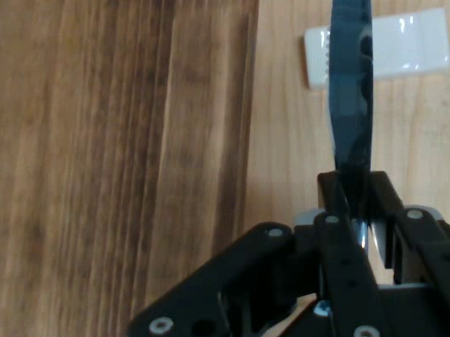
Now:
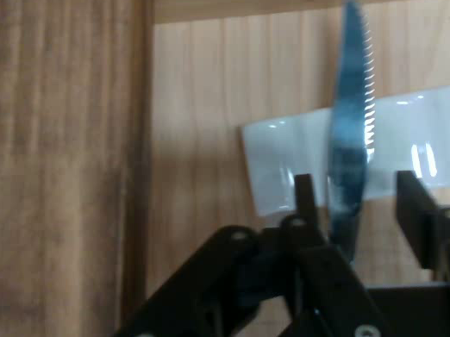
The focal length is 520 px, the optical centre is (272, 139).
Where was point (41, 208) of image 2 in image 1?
[211, 32]
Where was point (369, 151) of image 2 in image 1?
[377, 46]
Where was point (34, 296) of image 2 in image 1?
[206, 71]
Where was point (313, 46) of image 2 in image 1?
out of view
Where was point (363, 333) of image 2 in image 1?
on the gripper
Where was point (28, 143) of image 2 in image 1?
[205, 3]
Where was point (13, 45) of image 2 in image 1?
out of view
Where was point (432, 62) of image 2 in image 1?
[420, 2]
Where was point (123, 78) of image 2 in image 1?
out of view
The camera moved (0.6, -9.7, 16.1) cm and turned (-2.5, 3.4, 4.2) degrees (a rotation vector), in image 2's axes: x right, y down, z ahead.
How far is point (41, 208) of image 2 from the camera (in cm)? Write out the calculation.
Match in image 1: (211, 32)
Lens distortion: small
Corrected for the turn = (211, 32) rotated by (2.5, -3.4, -4.2) degrees = (170, 13)
Parallax in y = 13 - 208 = -195 px
Pixels from centre = 13 - 139 = -126 px
Depth = (focal length · move down - pixels from centre · move ahead) / parallax = (520 · (-9.7) - (-126) · 16.1) / (-195) = (-5044 - (-2028.6)) / (-195) = -3015.4 / (-195) = 15.5 cm
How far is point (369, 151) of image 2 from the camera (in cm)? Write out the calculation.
Match in image 1: (377, 46)
Lens distortion: small
Corrected for the turn = (377, 46) rotated by (2.5, -3.4, -4.2) degrees = (338, 17)
Parallax in y = 17 - 151 = -134 px
Pixels from centre = 17 - 139 = -122 px
Depth = (focal length · move down - pixels from centre · move ahead) / parallax = (520 · (-9.7) - (-122) · 16.1) / (-134) = (-5044 - (-1964.2)) / (-134) = -3079.8 / (-134) = 23.0 cm
